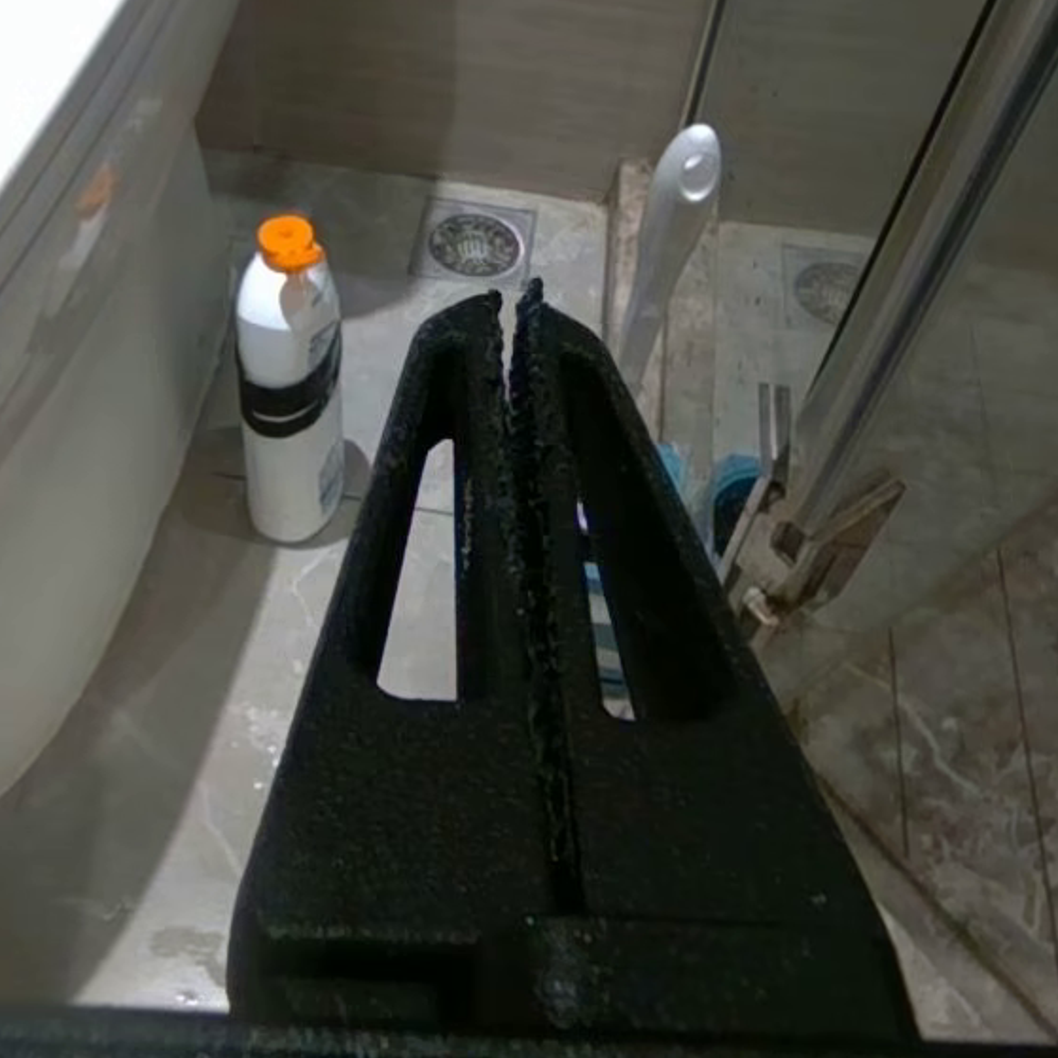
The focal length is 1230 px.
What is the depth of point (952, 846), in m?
0.62
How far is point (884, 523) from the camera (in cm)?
46.3
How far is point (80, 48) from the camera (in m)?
0.46
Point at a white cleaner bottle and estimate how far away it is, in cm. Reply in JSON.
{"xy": [286, 383], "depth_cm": 68.9}
